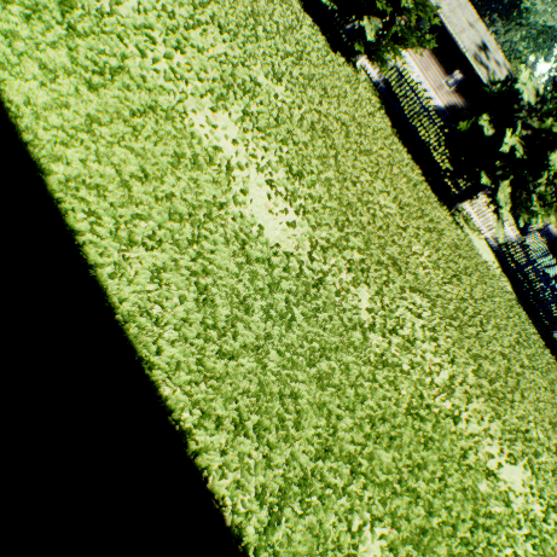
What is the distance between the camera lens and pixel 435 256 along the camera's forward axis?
1041 centimetres

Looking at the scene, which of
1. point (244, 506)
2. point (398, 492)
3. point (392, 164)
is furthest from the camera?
point (392, 164)

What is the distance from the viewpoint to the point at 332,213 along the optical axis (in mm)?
6885

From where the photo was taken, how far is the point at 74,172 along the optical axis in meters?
3.27

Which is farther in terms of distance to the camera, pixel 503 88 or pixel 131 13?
pixel 503 88

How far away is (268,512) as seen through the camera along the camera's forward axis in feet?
9.44

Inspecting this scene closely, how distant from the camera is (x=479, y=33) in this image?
117 feet

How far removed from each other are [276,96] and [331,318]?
5069mm

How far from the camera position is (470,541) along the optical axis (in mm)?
4557

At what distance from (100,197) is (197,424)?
2.05 metres

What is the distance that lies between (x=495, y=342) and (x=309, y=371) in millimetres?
8536

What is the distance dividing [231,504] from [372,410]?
7.81 feet

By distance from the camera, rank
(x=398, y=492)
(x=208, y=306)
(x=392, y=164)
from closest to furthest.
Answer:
(x=208, y=306), (x=398, y=492), (x=392, y=164)

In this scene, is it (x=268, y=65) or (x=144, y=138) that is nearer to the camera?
(x=144, y=138)

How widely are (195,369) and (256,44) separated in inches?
307

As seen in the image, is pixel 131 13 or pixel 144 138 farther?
pixel 131 13

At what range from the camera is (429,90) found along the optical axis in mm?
35937

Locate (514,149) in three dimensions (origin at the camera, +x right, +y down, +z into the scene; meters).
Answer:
(7.82, -4.22, 13.34)

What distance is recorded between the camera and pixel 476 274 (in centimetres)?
1325

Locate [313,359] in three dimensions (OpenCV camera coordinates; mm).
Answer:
(381, 906, 4191)

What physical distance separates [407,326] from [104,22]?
19.8 ft

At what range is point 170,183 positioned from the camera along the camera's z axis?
4.10m

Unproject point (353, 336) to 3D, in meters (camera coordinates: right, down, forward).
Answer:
(1.00, 0.80, 5.15)
